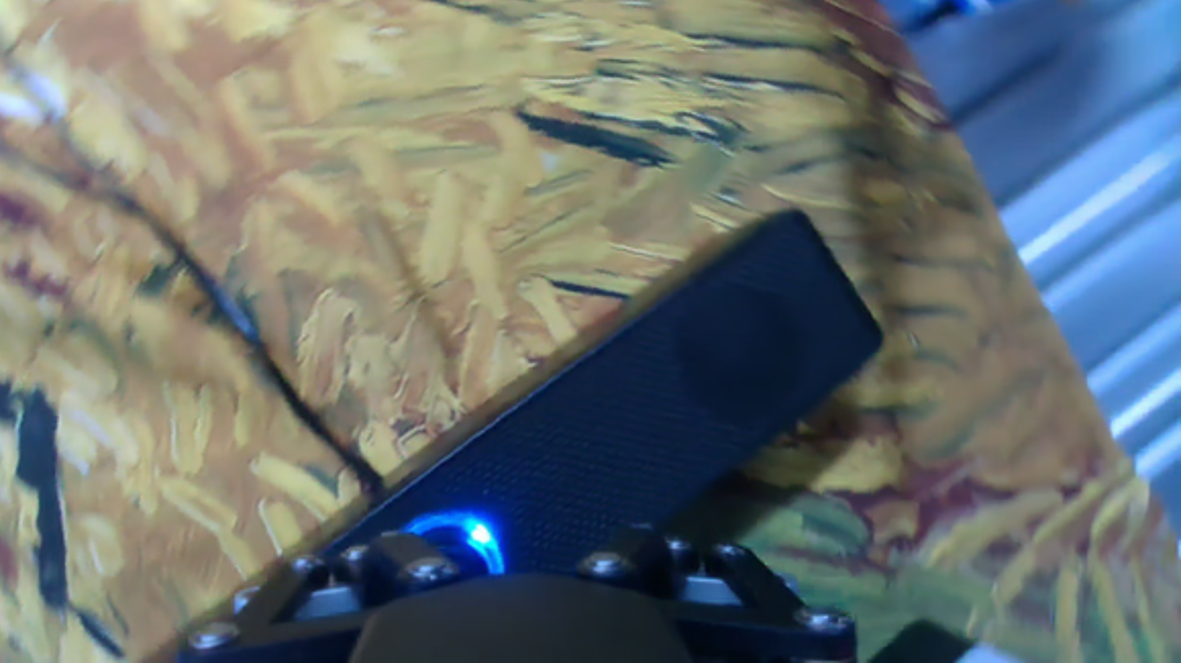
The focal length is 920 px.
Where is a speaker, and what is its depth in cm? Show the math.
Location: (612, 437)
Edges: (553, 364), (663, 519)
Apparent span = √((663 − 553)² + (519 − 364)²) = 190 px
Actual span ≈ 5.9 cm
Depth = focal length × actual span ÷ apparent span = 920 × 5.9 ÷ 190 = 28.6 cm
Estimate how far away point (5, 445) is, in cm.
30.7
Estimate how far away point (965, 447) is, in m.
0.355
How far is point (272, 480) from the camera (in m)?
0.319
